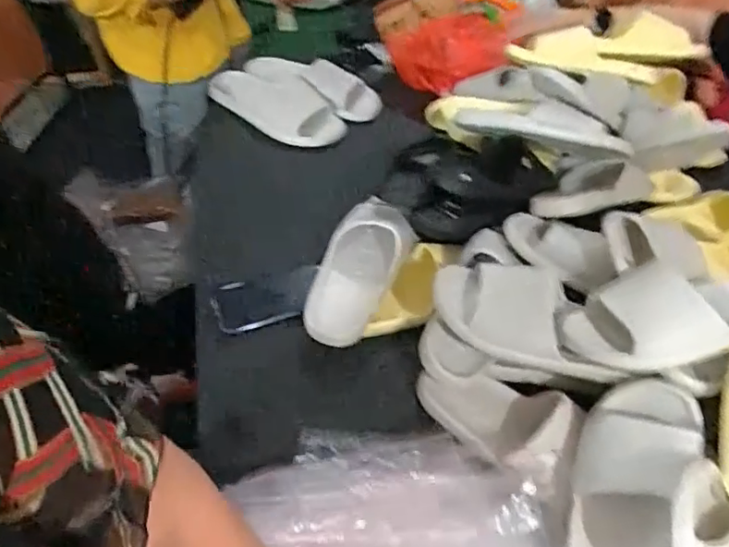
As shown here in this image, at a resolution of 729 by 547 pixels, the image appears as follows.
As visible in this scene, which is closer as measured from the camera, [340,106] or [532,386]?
[532,386]

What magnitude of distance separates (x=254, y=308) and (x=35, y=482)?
588mm

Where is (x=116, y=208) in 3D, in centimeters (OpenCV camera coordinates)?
(-48.5, -12.8, 113.7)

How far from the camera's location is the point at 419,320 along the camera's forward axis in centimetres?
77.3

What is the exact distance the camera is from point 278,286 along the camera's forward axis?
0.833 meters

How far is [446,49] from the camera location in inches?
49.89

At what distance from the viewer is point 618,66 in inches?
36.52

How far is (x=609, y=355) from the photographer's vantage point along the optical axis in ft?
2.107

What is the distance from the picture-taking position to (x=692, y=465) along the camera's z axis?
55.1 cm

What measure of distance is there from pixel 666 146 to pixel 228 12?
85.5 cm

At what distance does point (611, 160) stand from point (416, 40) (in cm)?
48.8

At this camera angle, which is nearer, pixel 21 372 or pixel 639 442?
pixel 21 372

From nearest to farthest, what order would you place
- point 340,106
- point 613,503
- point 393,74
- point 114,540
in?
point 114,540, point 613,503, point 340,106, point 393,74

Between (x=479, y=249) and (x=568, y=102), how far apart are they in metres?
0.298

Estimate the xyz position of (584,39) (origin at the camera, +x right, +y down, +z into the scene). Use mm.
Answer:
(329, -351, 878)

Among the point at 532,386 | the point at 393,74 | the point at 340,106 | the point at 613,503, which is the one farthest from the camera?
the point at 393,74

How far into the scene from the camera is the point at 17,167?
1080 mm

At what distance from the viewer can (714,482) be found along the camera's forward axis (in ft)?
1.874

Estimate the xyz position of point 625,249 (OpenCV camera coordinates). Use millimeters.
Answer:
(315, -29, 709)

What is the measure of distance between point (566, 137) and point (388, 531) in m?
0.616

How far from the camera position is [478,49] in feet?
4.179

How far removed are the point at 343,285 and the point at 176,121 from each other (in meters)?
0.625

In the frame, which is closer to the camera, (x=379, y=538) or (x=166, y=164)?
(x=379, y=538)
